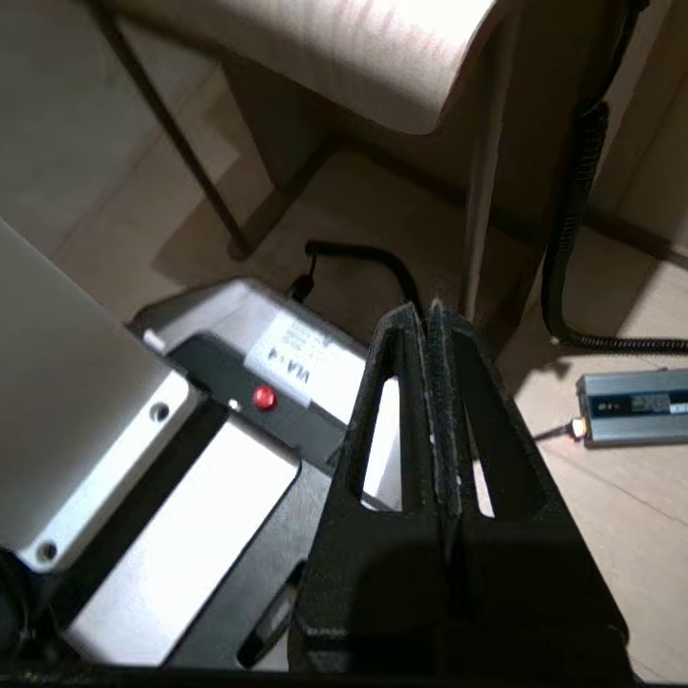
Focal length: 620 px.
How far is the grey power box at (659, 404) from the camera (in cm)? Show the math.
Real size ≈ 11.0 cm
Edges: (658, 370), (662, 443)
Size in pixels = √((662 − 658)² + (443 − 370)²) = 73 px
Depth = focal length × real size ÷ size in pixels = 620 × 11.0 ÷ 73 = 93.4 cm
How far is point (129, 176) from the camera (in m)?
1.265
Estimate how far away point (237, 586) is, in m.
0.332
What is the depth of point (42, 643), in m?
0.339
